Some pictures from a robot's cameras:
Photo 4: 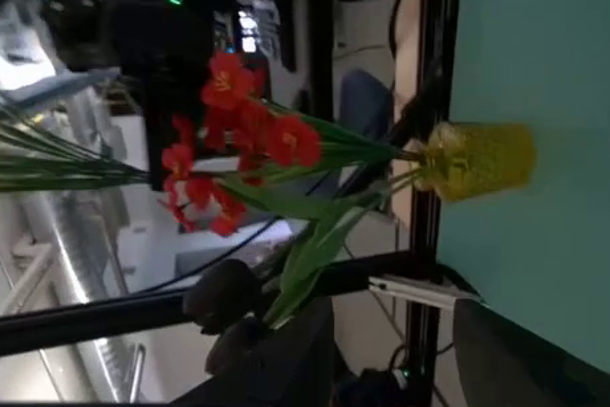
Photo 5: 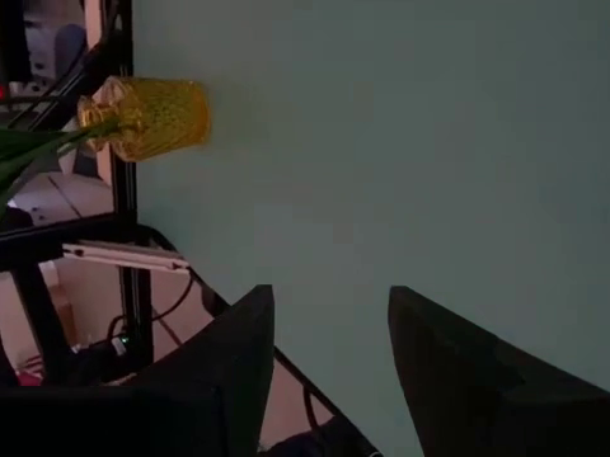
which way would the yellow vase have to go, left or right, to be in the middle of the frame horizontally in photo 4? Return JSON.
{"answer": "left"}
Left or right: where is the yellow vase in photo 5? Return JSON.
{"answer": "left"}
